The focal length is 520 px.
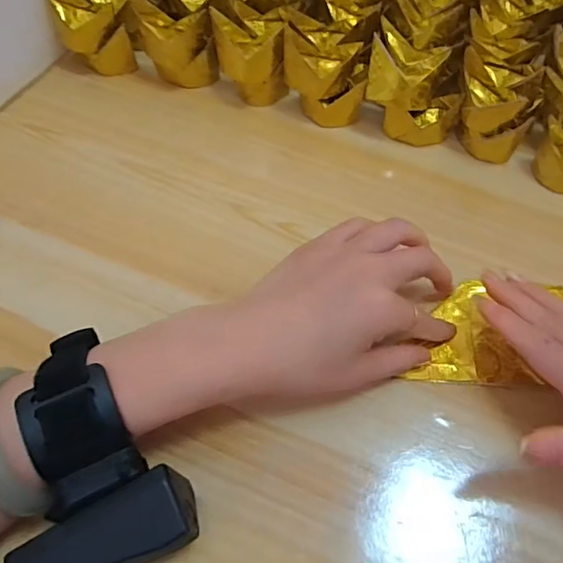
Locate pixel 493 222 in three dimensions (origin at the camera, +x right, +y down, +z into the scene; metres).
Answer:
(0.155, -0.044, 0.361)

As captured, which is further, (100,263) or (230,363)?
(100,263)

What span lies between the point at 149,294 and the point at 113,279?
0.03m

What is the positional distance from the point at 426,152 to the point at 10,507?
329 mm

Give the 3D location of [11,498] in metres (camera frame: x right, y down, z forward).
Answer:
(-0.107, 0.085, 0.242)

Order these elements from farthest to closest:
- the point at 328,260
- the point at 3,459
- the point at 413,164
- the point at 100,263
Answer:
the point at 413,164, the point at 100,263, the point at 328,260, the point at 3,459

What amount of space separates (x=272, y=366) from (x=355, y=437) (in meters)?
0.07

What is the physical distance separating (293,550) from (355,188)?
229 mm

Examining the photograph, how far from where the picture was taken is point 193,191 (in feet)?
1.24

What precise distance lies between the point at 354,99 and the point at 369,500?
0.28 meters

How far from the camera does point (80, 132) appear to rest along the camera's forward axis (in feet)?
1.34

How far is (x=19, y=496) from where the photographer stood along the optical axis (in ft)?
0.80

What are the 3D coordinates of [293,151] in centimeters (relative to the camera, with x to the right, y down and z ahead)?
(1.0, -10.2, 39.6)

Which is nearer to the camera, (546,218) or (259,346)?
(259,346)

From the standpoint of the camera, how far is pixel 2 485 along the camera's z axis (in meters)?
0.24

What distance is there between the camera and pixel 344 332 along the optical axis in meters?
0.26

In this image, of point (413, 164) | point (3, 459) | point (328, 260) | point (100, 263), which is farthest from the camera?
point (413, 164)

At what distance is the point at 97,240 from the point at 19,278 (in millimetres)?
49

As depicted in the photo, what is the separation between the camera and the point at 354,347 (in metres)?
0.27

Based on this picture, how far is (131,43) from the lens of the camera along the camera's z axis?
1.392 feet

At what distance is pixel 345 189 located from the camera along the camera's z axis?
1.232ft

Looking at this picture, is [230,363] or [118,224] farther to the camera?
[118,224]

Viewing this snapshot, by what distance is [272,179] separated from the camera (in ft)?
1.26
